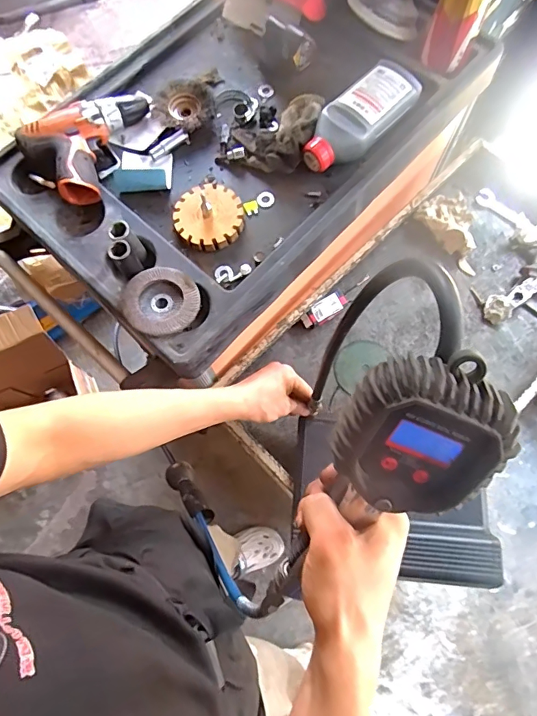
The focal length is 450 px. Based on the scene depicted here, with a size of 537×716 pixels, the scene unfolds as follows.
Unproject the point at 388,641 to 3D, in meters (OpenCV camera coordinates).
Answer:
(0.301, 0.714, 1.147)

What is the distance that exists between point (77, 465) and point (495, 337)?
0.621 metres

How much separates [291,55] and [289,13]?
0.274 ft

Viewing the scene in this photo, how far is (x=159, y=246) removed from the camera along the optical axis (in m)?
0.571

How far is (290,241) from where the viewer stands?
1.854 ft

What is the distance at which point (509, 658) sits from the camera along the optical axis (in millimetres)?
1106

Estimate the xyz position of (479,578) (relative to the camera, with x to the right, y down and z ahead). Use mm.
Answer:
(252, 263, 544)

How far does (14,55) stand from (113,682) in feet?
5.153

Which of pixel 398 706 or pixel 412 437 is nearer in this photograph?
pixel 412 437

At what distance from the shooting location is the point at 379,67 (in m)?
0.576

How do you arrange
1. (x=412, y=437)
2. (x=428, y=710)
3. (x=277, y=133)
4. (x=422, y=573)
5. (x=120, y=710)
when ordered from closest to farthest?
(x=412, y=437), (x=120, y=710), (x=422, y=573), (x=277, y=133), (x=428, y=710)

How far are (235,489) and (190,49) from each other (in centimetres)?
105.5

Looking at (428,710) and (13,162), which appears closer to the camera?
(13,162)

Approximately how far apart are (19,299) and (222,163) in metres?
0.869

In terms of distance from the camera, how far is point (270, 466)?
2.094ft

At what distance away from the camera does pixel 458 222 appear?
75.2 cm

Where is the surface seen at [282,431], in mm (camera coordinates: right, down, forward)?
(21, 112, 693)

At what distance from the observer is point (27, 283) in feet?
2.112

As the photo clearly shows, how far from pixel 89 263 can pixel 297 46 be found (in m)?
0.390

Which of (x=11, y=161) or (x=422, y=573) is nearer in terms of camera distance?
(x=422, y=573)

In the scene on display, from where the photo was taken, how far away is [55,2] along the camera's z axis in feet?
5.425

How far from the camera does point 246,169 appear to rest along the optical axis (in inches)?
23.83

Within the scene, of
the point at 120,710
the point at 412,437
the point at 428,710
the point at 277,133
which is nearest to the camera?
the point at 412,437
